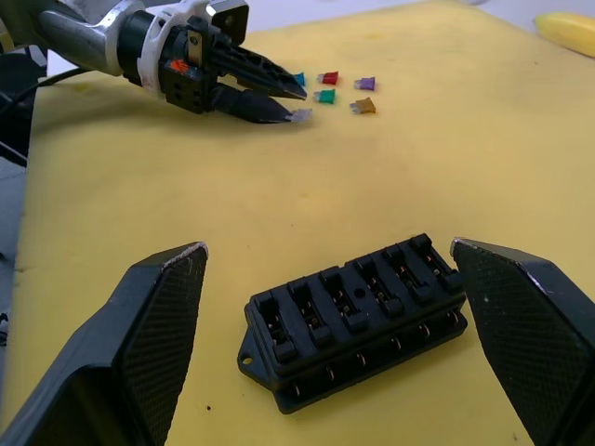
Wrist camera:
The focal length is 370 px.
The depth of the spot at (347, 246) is 8.4 inches.
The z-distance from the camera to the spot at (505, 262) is 3.1 inches.
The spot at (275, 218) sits 9.1 inches from the camera.
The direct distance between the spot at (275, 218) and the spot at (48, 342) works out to 5.3 inches.
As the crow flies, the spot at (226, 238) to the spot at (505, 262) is 6.5 inches.
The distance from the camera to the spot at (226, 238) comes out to 8.7 inches.
